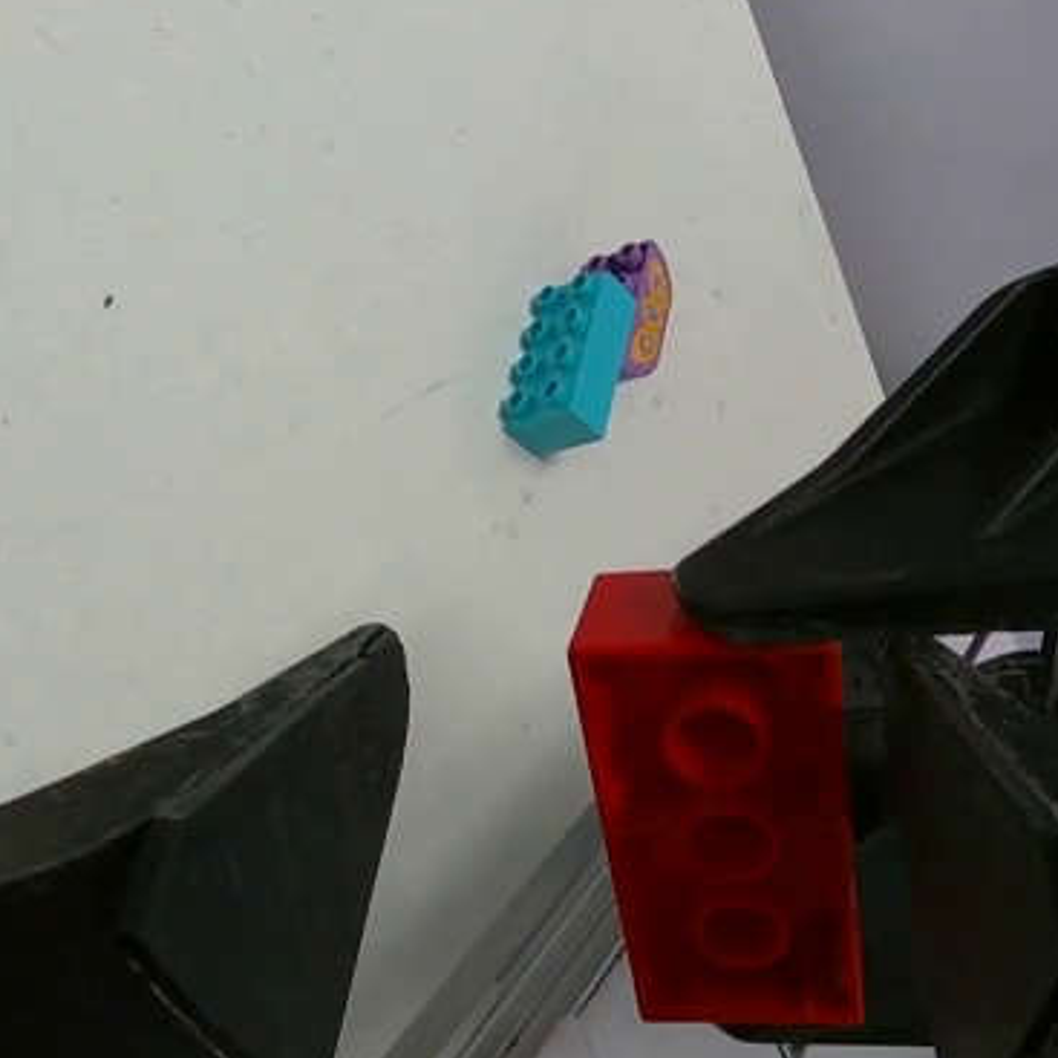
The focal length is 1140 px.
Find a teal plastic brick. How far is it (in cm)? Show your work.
Pixel: (566, 373)
Edges: (543, 457), (589, 273)
Span in the image = sqrt((589 - 543)^2 + (457 - 273)^2) = 190 px
Real span: about 6.9 cm
Depth = focal length * real span / span in the image = 1140 * 6.9 / 190 = 41.4 cm
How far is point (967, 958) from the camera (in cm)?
10.3
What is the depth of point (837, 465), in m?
0.15
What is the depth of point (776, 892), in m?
0.15
